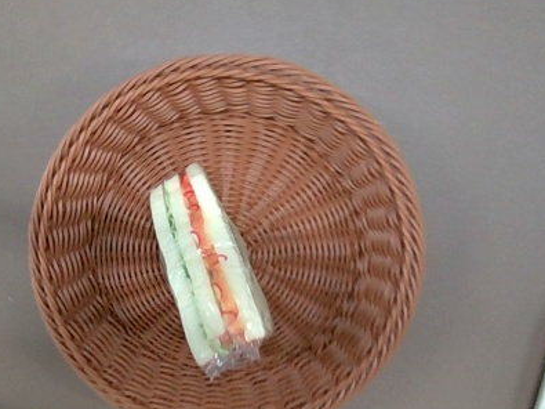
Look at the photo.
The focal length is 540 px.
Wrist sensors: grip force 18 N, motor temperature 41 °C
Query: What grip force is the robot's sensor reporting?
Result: The grip force reading is 18 N.
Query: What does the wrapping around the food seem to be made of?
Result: Clear plastic
Query: Work out how far the surface at 119,50 is from the camera's viewpoint.
Result: approximately 42.5 centimeters
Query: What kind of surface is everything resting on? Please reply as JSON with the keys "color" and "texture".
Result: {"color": "grey", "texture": "plain and smooth-looking"}
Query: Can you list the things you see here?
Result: A wrapped sandwich, a round basket
